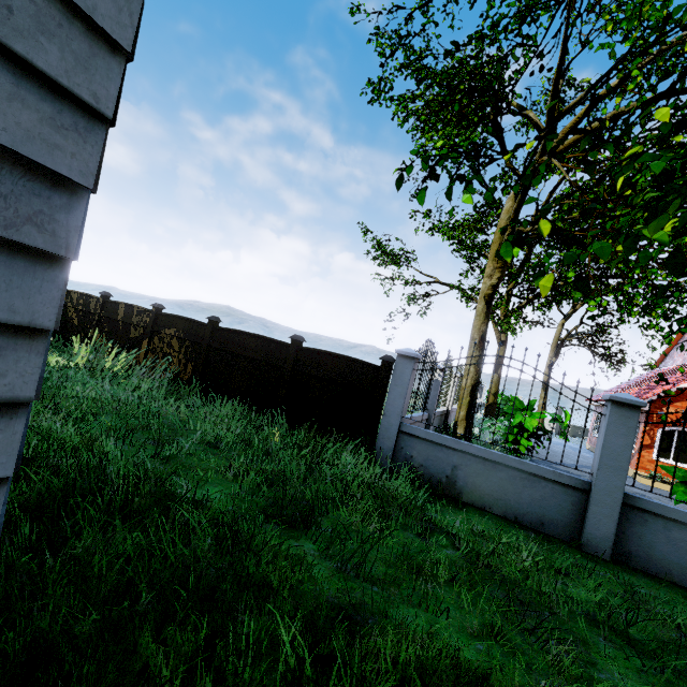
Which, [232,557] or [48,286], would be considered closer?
[48,286]

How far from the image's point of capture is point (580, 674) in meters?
2.54

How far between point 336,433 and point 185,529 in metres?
4.14

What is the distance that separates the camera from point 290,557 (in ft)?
10.2

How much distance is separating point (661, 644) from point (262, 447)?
17.4ft

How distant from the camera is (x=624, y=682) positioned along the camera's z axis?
237 centimetres

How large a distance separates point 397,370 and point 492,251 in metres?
7.09

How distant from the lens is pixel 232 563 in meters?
2.68

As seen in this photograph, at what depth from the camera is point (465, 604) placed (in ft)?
9.00

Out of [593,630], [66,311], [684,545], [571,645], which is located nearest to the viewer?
[571,645]

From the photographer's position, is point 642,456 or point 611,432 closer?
point 611,432

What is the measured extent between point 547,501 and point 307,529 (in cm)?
394

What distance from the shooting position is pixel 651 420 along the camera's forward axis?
603 inches

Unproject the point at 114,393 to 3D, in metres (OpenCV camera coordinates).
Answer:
(-4.60, 1.00, 6.89)

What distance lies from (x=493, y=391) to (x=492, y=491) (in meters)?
15.5

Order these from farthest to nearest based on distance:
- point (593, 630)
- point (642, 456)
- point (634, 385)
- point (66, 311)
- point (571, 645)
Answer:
point (634, 385)
point (642, 456)
point (66, 311)
point (593, 630)
point (571, 645)

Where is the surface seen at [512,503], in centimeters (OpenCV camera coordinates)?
(269, 255, 546)

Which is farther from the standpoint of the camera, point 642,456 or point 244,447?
point 642,456

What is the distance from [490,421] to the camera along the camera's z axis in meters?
18.7

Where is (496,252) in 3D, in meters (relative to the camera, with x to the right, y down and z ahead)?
(0.60, -0.36, 1.35)

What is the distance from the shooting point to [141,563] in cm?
234

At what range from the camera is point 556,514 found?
17.1 feet

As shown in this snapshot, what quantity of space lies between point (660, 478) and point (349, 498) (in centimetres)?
1761
